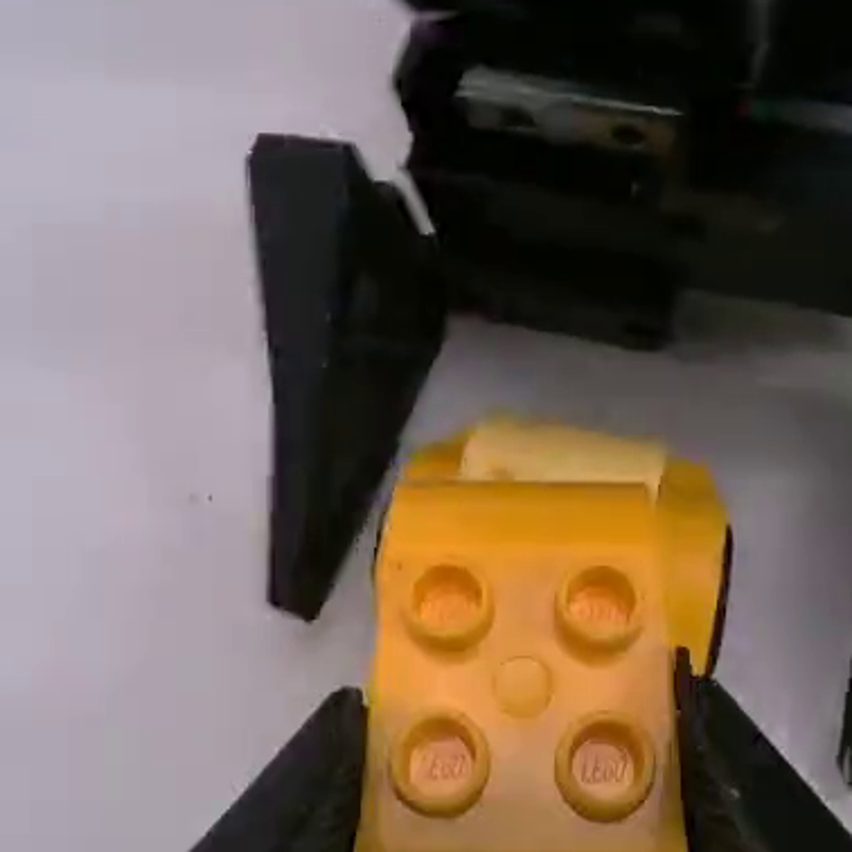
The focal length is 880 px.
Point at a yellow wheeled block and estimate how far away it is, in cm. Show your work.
Location: (553, 555)
Opposite edges: (372, 677), (669, 700)
Span in pixels = sqrt((669 - 372)**2 + (700 - 677)**2) = 298 px
Actual span ~ 3.1 cm
Distance = focal length * actual span / span in pixels = 880 * 3.1 / 298 = 9.2 cm
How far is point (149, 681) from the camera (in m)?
0.166
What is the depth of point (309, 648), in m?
0.167
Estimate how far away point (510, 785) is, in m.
0.086
